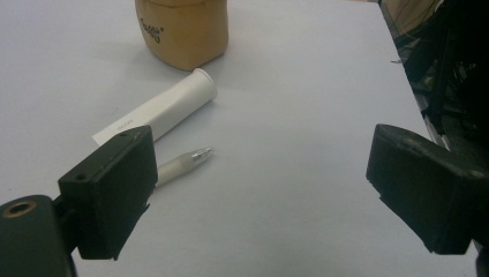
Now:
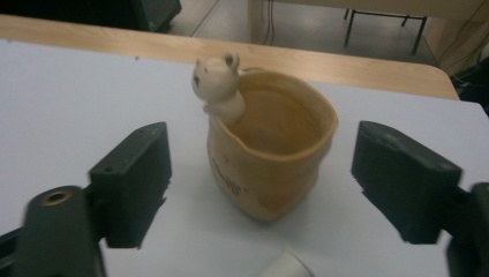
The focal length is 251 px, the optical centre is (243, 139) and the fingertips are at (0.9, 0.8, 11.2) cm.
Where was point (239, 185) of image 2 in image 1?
[157, 26]
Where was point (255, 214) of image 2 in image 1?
[176, 62]
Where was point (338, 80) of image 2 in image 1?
out of view
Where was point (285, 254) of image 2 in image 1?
[194, 72]
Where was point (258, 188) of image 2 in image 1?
[170, 22]
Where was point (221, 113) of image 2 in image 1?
out of view
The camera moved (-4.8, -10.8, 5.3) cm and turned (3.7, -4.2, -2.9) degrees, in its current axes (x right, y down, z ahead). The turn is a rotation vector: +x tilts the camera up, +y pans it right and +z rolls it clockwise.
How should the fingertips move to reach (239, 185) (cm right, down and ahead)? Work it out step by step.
Same point in image 1: (157, 26)
Lens distortion: small
Without the rotation = (157, 26) rotated by (-3.7, 4.2, 2.9) degrees = (184, 44)
Parallax in y = 44 - 185 = -141 px
Pixels from centre = 44 - 139 = -95 px
Depth = (focal length * move down - pixels from centre * move ahead) / parallax = (251 * (-10.8) - (-95) * 5.3) / (-141) = (-2710.8 - (-503.5)) / (-141) = -2207.3 / (-141) = 15.7 cm
Right of the camera = (x - centre x) * depth / focal length = (239 - 243) * 15.7 / 251 = -0.3 cm
Down from the camera = (y - centre y) * depth / focal length = (185 - 139) * 15.7 / 251 = 2.9 cm
From the fingertips = (right, down, depth) - fingertips = (-0.3, 2.9, 15.7) - (0.9, 0.8, 11.2) = (-1.2, 2.1, 4.5) cm
If I closed now, would that point be between the fingertips? no
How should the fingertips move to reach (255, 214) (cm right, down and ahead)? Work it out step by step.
Same point in image 1: (176, 62)
Lens distortion: small
Without the rotation = (176, 62) rotated by (-3.7, 4.2, 2.9) degrees = (200, 78)
Parallax in y = 78 - 214 = -136 px
Pixels from centre = 78 - 139 = -61 px
Depth = (focal length * move down - pixels from centre * move ahead) / parallax = (251 * (-10.8) - (-61) * 5.3) / (-136) = (-2710.8 - (-323.3)) / (-136) = -2387.5 / (-136) = 17.6 cm
Right of the camera = (x - centre x) * depth / focal length = (255 - 243) * 17.6 / 251 = 0.8 cm
Down from the camera = (y - centre y) * depth / focal length = (214 - 139) * 17.6 / 251 = 5.3 cm
From the fingertips = (right, down, depth) - fingertips = (0.8, 5.3, 17.6) - (0.9, 0.8, 11.2) = (-0.1, 4.5, 6.4) cm
If I closed now, would that point be between the fingertips? no
